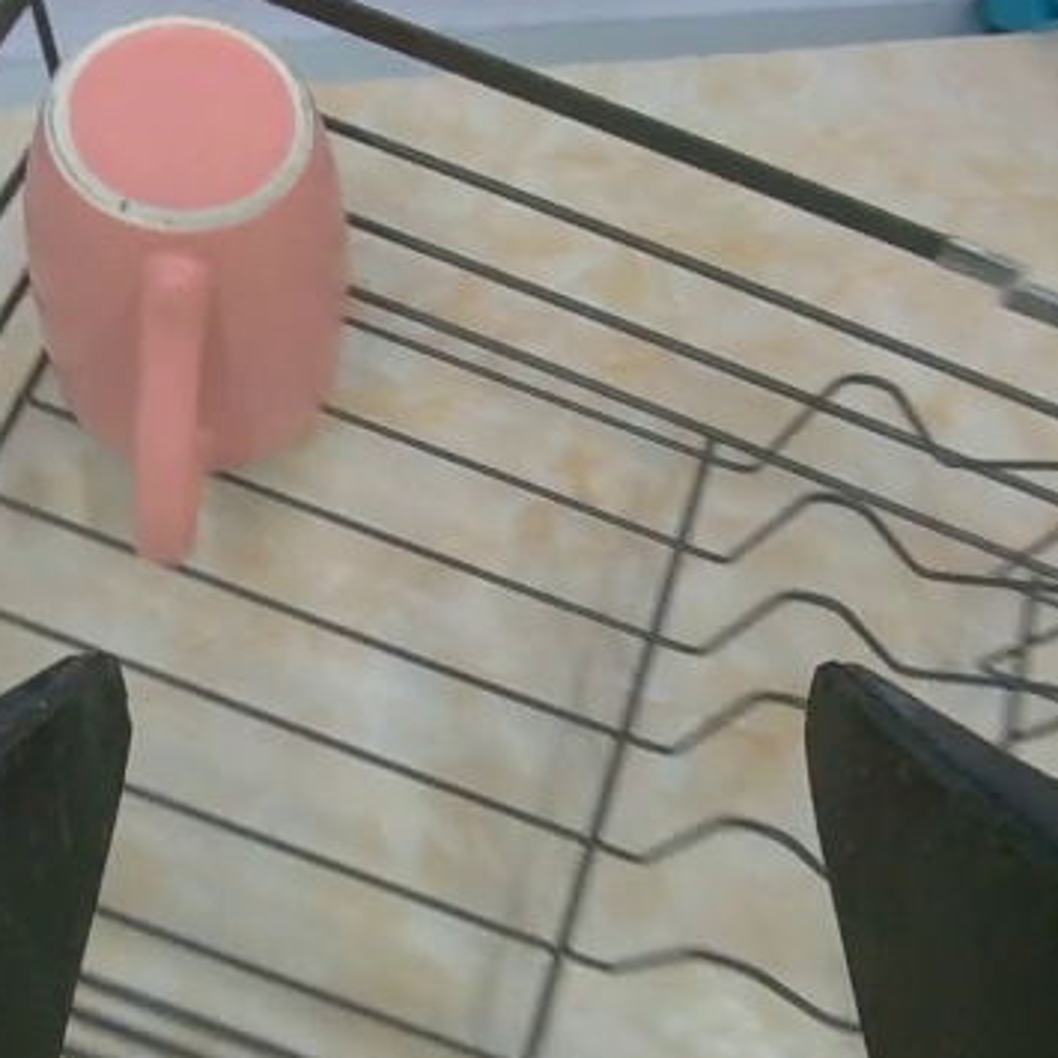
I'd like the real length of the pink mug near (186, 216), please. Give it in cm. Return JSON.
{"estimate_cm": 10.4}
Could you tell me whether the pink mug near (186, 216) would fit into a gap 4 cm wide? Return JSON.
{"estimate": false}
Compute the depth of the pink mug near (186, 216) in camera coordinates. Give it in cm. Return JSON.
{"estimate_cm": 27.1}
